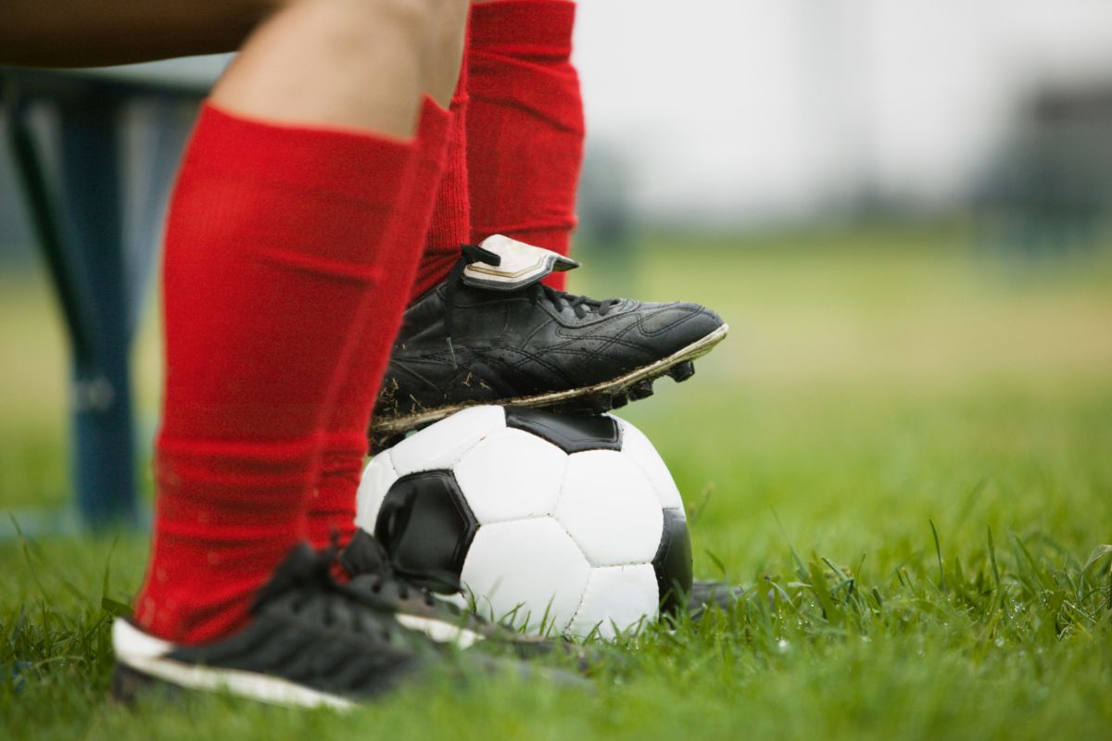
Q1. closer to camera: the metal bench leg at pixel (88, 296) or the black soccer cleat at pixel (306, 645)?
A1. I'd say the black soccer cleat.

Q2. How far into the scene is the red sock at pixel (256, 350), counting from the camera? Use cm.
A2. The depth is 87.4 centimeters.

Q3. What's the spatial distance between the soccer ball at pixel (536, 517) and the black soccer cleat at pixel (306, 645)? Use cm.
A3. Straight line: 23.2 centimeters.

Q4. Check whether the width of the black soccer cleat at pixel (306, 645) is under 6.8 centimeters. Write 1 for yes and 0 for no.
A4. 0

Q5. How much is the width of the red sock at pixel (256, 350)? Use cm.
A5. I'd put it at 12.0 centimeters.

